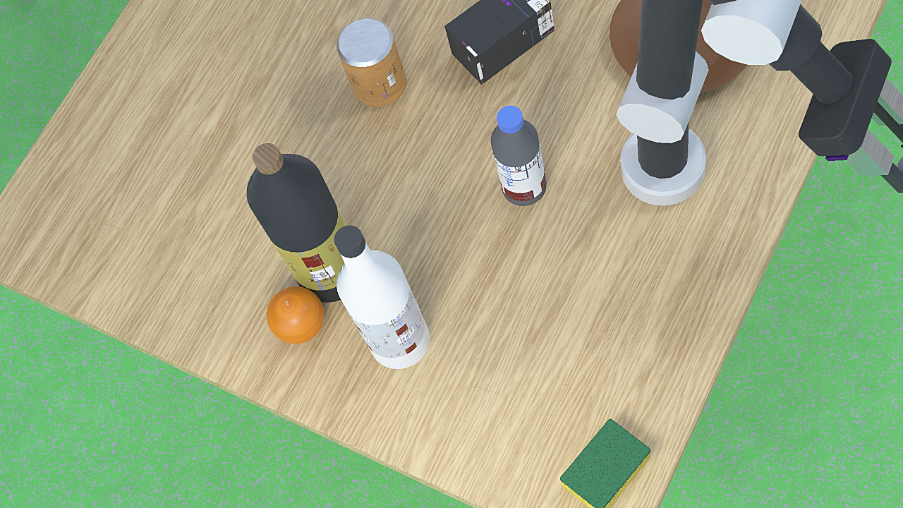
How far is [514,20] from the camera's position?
177.9 cm

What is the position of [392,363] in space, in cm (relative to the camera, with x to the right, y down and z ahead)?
(-7.1, 13.3, 166.1)

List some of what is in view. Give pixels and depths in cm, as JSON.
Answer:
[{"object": "box", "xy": [497, 34], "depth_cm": 177.4}]

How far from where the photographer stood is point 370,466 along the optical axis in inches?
93.99

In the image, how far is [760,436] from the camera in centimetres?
231.1

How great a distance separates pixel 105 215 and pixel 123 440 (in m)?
0.765

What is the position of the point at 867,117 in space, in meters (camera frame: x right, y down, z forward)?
(0.424, -0.139, 1.396)

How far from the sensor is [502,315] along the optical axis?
1687 mm

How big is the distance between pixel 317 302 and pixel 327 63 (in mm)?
376

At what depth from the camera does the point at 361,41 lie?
5.742 feet

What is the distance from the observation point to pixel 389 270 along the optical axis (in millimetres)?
1498

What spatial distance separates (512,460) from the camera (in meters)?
1.610

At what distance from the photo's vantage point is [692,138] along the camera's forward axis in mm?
1710

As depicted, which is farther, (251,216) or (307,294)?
(251,216)

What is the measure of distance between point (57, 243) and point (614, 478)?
0.803 meters

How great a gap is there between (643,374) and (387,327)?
0.316 metres

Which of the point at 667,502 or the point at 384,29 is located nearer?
the point at 384,29

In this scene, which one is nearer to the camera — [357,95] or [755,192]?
[755,192]
